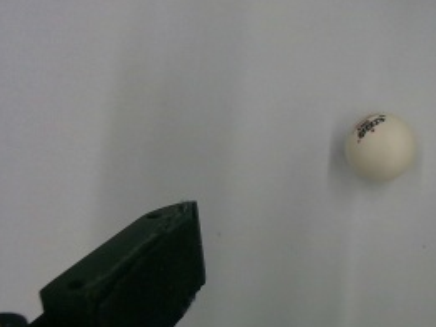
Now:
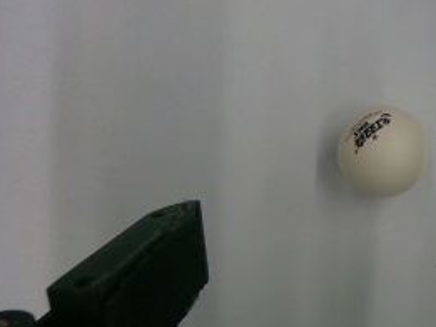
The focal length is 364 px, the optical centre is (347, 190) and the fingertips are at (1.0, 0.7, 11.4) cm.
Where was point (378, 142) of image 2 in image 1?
[376, 134]
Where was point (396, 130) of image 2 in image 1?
[390, 127]
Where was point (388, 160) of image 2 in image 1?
[385, 148]
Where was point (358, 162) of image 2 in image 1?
[360, 149]
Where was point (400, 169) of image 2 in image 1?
[392, 156]
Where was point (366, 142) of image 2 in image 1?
[366, 134]
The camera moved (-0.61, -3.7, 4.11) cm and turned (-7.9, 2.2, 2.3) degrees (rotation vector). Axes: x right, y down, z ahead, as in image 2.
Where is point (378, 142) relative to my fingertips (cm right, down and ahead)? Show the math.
In image 1: (376, 134)
Lens distortion: small
Without the rotation = (376, 134) rotated by (7.9, -2.2, -2.3) degrees = (359, 80)
Shift in y = 80 - 142 = -62 px
Pixels from centre = 80 - 190 = -110 px
Depth = (focal length * move down - pixels from centre * move ahead) / shift = (364 * (-3.7) - (-110) * 4.11) / (-62) = (-1346.8 - (-452.1)) / (-62) = -894.7 / (-62) = 14.4 cm
Right of the camera = (x - centre x) * depth / focal length = (378 - 347) * 14.4 / 364 = 1.2 cm
Down from the camera = (y - centre y) * depth / focal length = (142 - 190) * 14.4 / 364 = -1.9 cm
From the fingertips = (right, down, depth) - fingertips = (1.2, -1.9, 14.4) - (1.0, 0.7, 11.4) = (0.2, -2.6, 3.0) cm
Would closing now pinch that exact spot? no
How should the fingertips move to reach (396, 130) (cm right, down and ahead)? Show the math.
In image 1: (390, 127)
Lens distortion: small
Without the rotation = (390, 127) rotated by (7.9, -2.2, -2.3) degrees = (373, 73)
Shift in y = 73 - 130 = -57 px
Pixels from centre = 73 - 190 = -117 px
Depth = (focal length * move down - pixels from centre * move ahead) / shift = (364 * (-3.7) - (-117) * 4.11) / (-57) = (-1346.8 - (-480.87)) / (-57) = -865.93 / (-57) = 15.2 cm
Right of the camera = (x - centre x) * depth / focal length = (396 - 347) * 15.2 / 364 = 2.0 cm
Down from the camera = (y - centre y) * depth / focal length = (130 - 190) * 15.2 / 364 = -2.5 cm
From the fingertips = (right, down, depth) - fingertips = (2.0, -2.5, 15.2) - (1.0, 0.7, 11.4) = (1.0, -3.2, 3.8) cm
Would closing now pinch that exact spot? no
